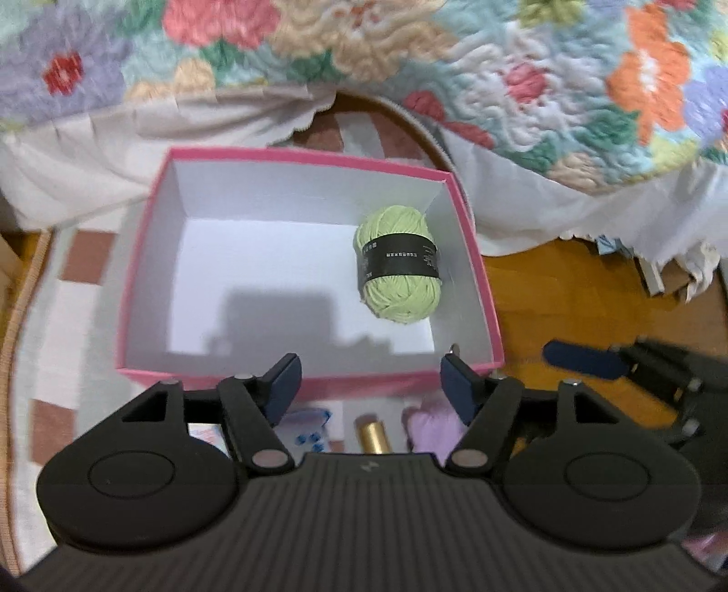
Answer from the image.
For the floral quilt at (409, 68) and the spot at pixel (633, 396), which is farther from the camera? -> The spot at pixel (633, 396) is further away.
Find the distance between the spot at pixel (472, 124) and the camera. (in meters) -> Roughly 0.299 m.
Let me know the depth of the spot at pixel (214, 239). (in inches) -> The camera is 13.4 in from the spot at pixel (214, 239).
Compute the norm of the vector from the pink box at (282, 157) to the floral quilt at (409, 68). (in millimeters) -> I get 141 mm.
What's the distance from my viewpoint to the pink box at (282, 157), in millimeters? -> That's 289 mm.
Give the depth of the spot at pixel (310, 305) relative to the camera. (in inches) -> Roughly 13.4 in.
